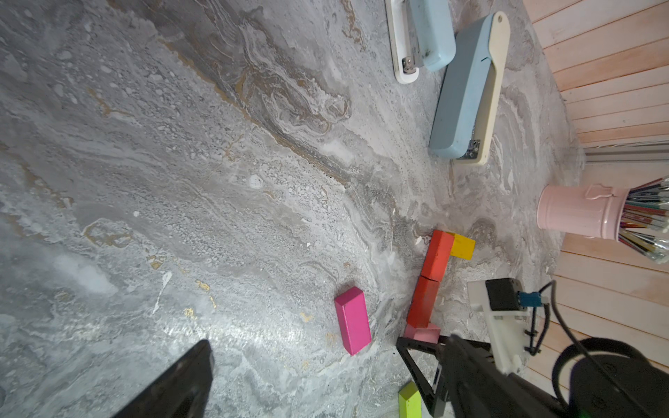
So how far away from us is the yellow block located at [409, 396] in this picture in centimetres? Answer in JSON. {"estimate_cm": 31.0}
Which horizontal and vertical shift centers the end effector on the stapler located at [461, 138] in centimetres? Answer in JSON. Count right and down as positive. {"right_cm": 14.3, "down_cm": -4.2}
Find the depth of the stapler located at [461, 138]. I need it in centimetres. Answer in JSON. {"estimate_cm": 25.3}
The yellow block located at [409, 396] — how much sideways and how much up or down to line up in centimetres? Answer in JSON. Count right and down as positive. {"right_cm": 10.8, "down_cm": 25.5}
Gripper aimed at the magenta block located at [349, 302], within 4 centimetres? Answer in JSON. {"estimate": false}
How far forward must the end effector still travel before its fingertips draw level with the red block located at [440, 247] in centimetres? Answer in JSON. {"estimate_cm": 18.2}
